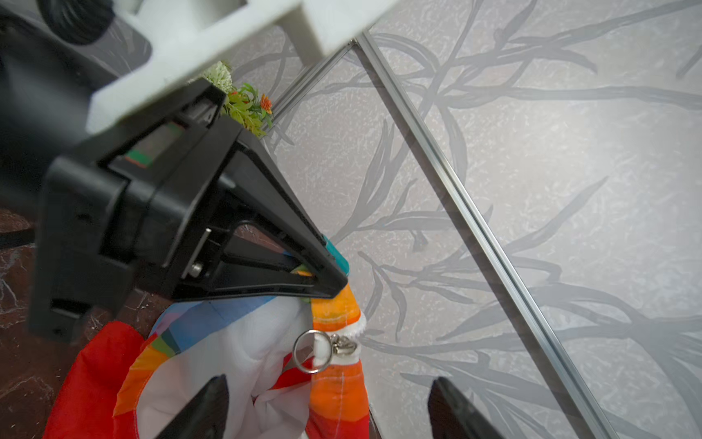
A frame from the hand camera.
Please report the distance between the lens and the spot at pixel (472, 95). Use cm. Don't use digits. Sixty-one centimetres
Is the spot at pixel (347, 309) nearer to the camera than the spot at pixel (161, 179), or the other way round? The spot at pixel (161, 179)
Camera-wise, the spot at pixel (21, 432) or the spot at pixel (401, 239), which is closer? The spot at pixel (21, 432)
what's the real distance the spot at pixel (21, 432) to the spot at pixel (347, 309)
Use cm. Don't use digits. Thirty-one centimetres
